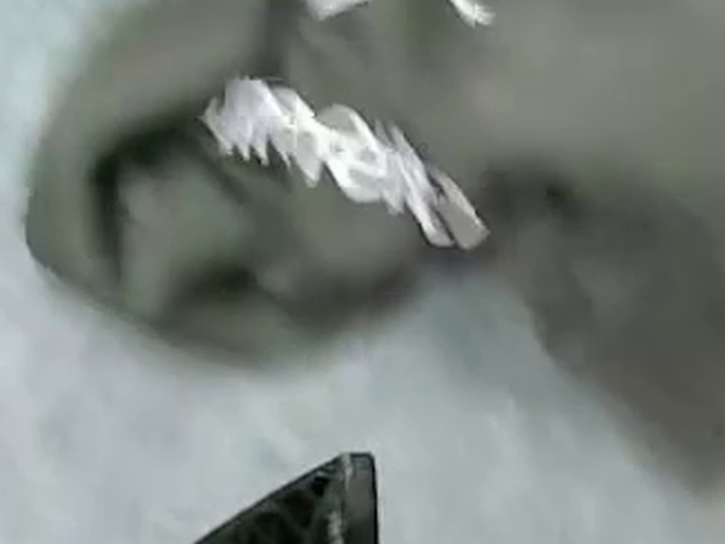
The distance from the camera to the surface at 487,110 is 24 cm.
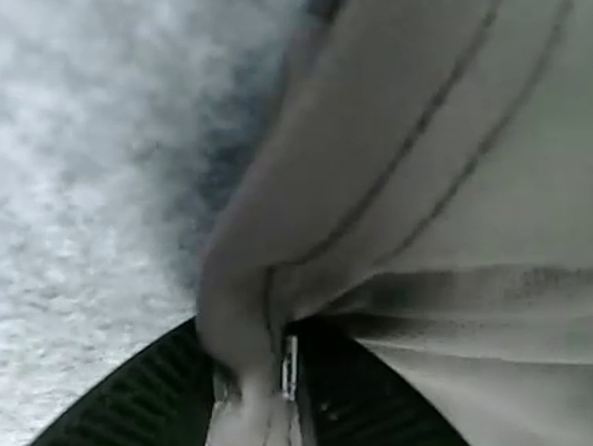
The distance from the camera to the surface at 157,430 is 9 cm.
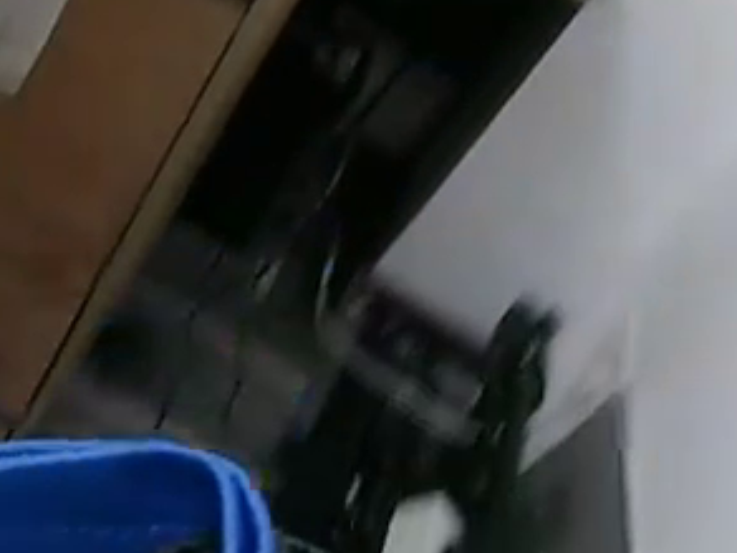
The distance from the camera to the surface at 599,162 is 137 cm.
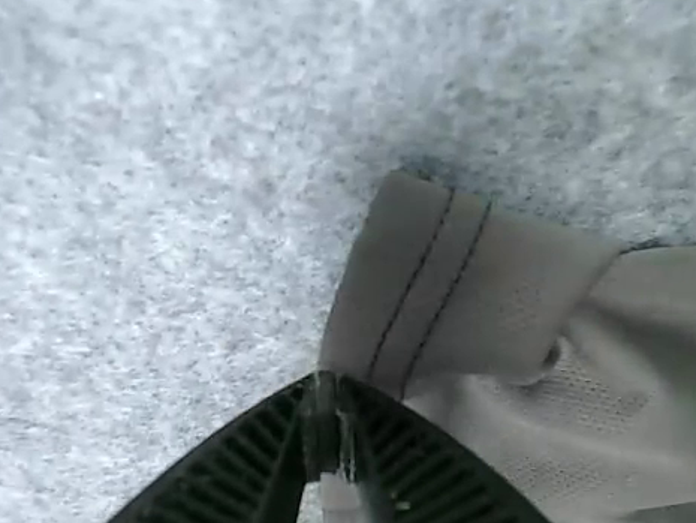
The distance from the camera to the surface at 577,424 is 14 cm.
